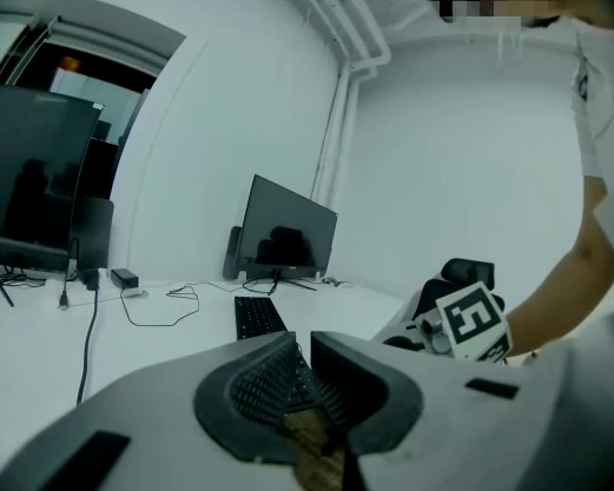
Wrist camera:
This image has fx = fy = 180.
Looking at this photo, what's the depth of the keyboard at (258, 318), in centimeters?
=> 46.9 cm
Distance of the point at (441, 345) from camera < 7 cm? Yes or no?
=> No
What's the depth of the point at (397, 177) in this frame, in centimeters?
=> 124.6 cm
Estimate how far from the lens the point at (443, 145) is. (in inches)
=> 41.4 in
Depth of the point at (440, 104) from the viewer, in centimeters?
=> 105.0 cm
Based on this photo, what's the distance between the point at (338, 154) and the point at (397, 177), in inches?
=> 21.0 in
